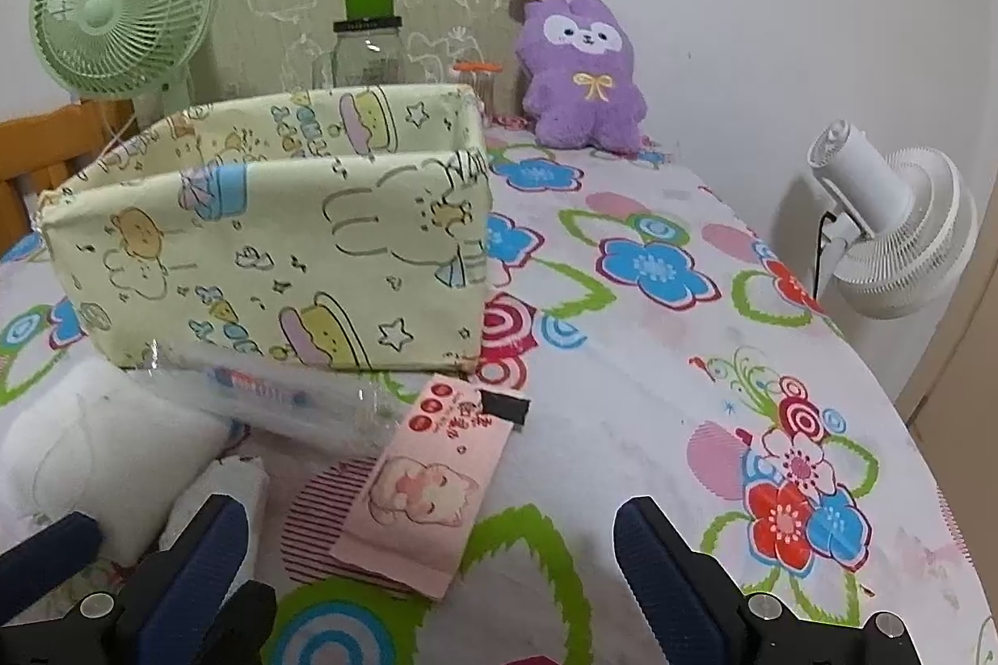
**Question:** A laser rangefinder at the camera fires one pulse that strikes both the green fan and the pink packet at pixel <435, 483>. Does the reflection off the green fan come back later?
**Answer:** Yes.

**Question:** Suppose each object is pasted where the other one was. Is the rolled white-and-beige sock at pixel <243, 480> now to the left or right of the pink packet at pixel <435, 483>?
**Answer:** Right.

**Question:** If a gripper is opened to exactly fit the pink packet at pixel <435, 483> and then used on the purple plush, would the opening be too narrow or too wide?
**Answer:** Too narrow.

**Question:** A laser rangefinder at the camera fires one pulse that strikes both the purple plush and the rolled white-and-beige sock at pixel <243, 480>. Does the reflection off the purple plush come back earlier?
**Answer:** No.

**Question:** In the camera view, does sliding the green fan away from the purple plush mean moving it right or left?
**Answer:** Left.

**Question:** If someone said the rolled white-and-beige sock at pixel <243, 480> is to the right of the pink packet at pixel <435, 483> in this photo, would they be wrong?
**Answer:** Yes.

